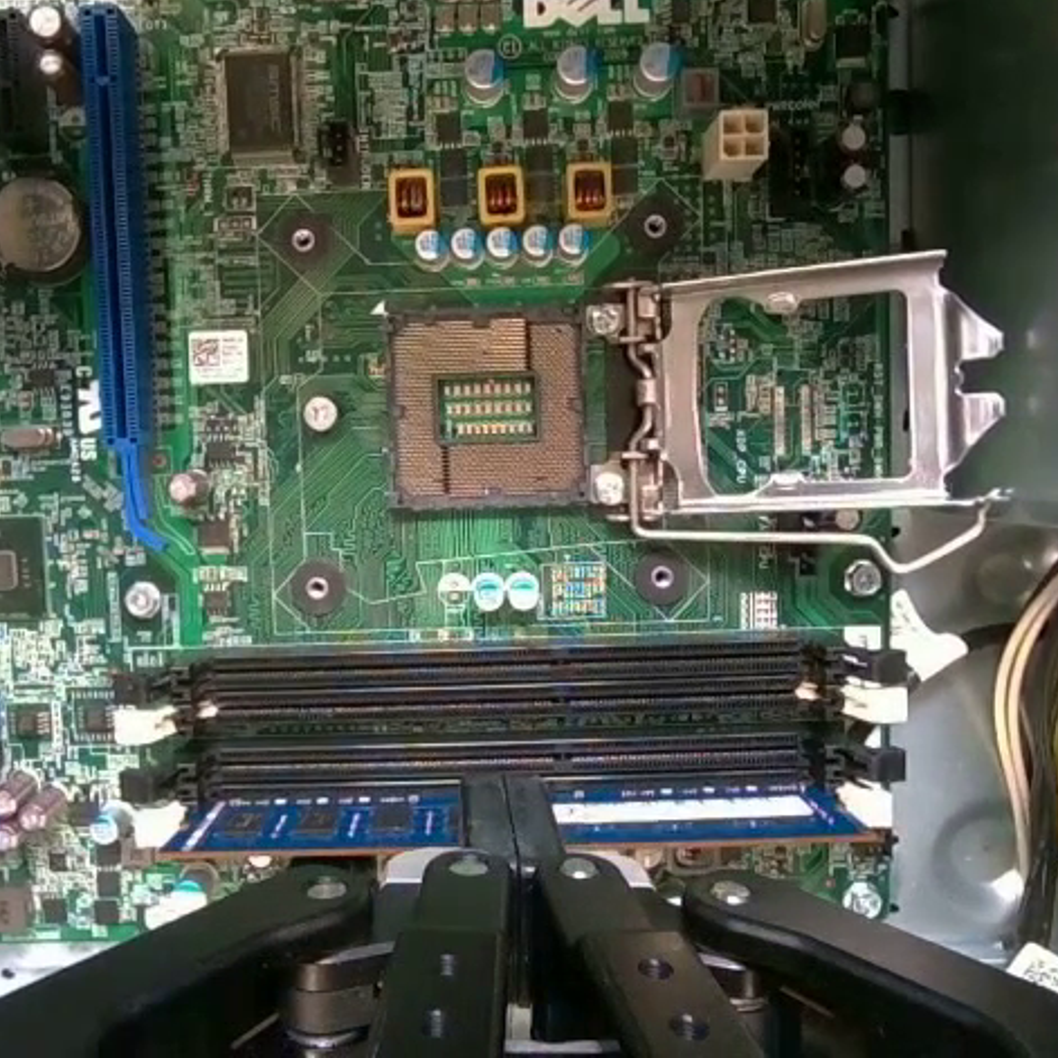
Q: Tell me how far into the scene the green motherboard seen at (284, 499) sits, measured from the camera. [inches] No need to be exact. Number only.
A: 8
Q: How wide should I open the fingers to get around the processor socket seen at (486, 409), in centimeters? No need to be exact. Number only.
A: 4
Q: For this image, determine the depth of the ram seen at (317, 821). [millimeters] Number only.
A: 181
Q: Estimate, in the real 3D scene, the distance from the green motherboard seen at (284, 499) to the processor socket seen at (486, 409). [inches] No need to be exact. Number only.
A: 2
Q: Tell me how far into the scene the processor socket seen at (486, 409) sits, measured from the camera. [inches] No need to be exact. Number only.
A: 7
